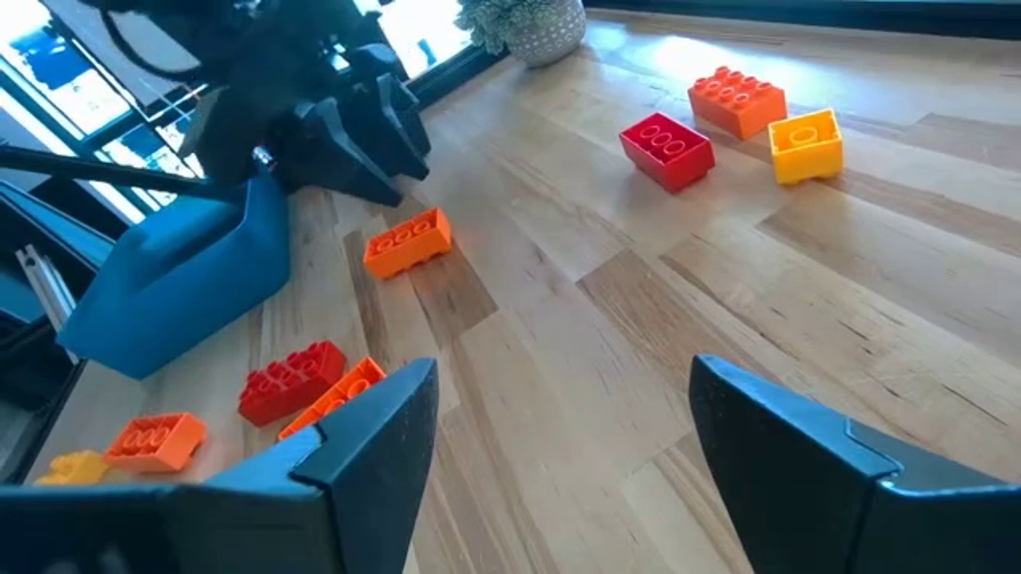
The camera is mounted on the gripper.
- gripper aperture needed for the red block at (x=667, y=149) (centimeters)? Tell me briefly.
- Around 3.7 cm across.
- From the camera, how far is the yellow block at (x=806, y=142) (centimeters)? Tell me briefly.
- It's roughly 26.9 cm from the lens.
